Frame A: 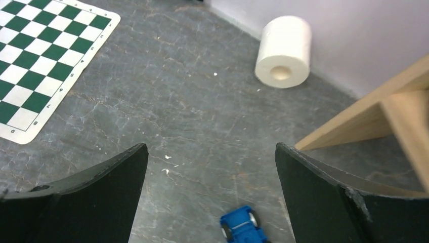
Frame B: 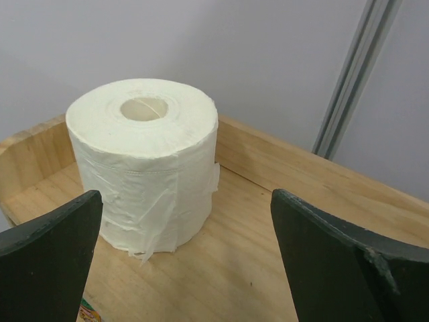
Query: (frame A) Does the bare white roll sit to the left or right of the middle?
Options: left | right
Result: right
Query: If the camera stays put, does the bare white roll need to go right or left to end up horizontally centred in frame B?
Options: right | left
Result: right
